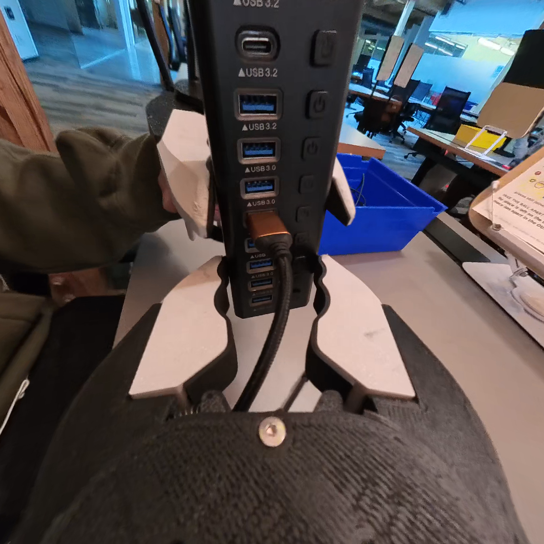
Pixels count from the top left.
Prompt: Need depth of the spot at (475,151) from the camera. Report lengths in cm. Digits only.
Response: 165

Prompt: how far is the spot at (538,427) from the spot at (389,76) in real life
Report lengths in cm. Digits only.
Response: 316

Prompt: Estimate depth: the spot at (336,87). Report lengths in cm. Digits only.
Response: 8

Prompt: What is the depth value of the spot at (14,346)? Report lengths in cm. Digits only.
Response: 20

Prompt: Could you check if the spot at (121,265) is closer to the camera than 50 cm?
Response: no

